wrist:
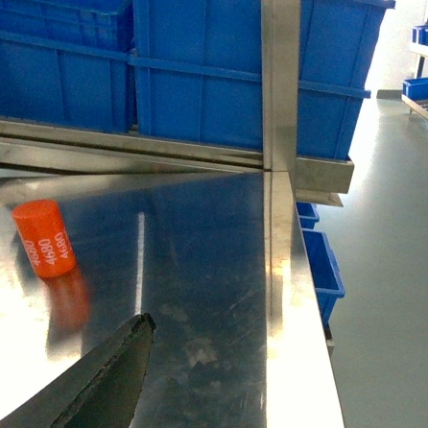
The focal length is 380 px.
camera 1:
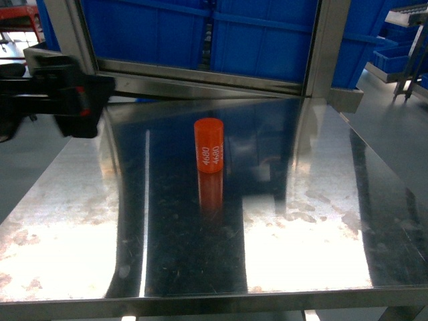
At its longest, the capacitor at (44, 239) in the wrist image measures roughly 9.4 cm.
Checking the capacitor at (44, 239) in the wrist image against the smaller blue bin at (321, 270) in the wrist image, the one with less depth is the capacitor.
